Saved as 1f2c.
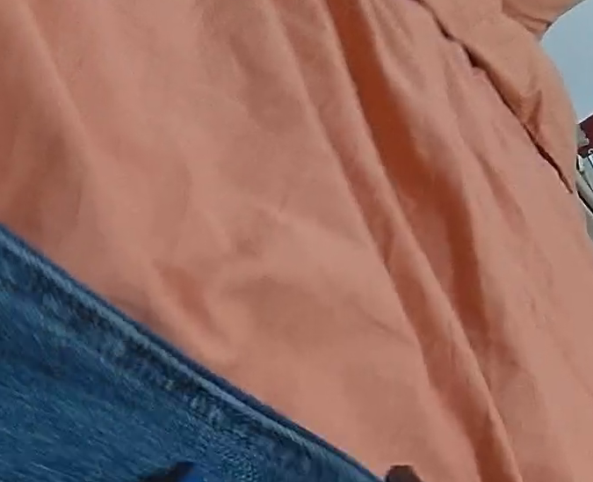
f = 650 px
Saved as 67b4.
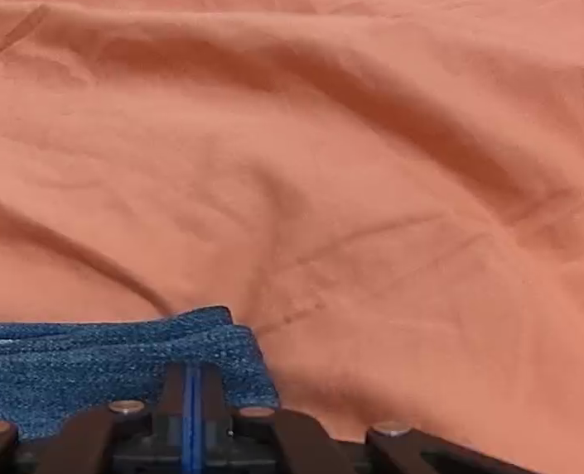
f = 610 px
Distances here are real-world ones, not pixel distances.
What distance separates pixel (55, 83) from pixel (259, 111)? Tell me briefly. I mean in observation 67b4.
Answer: The distance from pixel (55, 83) to pixel (259, 111) is 9.9 cm.
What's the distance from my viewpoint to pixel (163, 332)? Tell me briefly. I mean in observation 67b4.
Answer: Pixel (163, 332) appears at a camera distance of 14.7 cm.
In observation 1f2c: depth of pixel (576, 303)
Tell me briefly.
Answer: Pixel (576, 303) has a depth from the camera of 45.8 cm.
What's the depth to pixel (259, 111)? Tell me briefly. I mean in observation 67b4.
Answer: Pixel (259, 111) sits 21.6 cm from the camera.
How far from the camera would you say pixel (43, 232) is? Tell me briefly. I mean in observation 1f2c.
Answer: The range from the camera to pixel (43, 232) is 15.3 cm.
